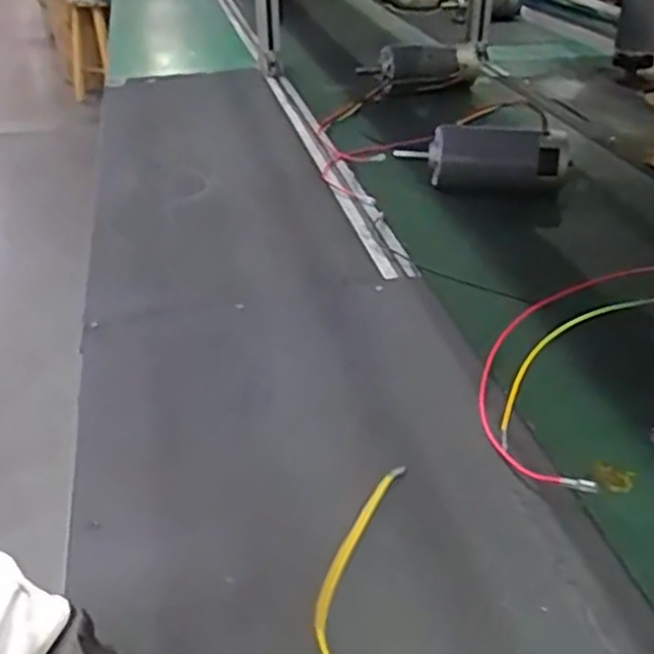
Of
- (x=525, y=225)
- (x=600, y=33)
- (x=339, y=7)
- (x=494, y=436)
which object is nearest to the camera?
(x=494, y=436)

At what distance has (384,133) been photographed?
1.195m

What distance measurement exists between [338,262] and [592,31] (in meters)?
1.245

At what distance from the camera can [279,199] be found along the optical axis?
3.252 feet

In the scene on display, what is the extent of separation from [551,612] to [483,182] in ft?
2.165

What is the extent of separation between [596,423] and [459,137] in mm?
527

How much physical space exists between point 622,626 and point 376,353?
0.985 ft

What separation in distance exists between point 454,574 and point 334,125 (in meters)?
0.909

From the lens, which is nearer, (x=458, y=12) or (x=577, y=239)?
(x=577, y=239)

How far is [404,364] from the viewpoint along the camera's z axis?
0.625 meters

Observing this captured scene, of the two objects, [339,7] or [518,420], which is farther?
[339,7]

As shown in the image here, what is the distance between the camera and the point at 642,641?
0.407m

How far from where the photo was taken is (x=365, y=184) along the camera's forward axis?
97.0 centimetres

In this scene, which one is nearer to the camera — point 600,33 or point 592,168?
point 592,168

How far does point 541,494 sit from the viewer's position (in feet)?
1.647

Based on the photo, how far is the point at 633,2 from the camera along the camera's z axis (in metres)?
1.441

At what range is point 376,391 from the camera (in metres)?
0.603

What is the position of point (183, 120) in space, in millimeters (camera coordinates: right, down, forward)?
(-238, -343, 1234)

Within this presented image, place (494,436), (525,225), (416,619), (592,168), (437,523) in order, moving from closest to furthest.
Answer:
(416,619) → (437,523) → (494,436) → (525,225) → (592,168)

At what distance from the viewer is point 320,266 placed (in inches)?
31.24

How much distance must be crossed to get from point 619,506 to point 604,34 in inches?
57.18

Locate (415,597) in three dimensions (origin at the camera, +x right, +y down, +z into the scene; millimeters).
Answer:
(55, 167, 444)

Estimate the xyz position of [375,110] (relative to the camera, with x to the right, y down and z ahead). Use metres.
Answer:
(0.084, -0.373, 1.264)
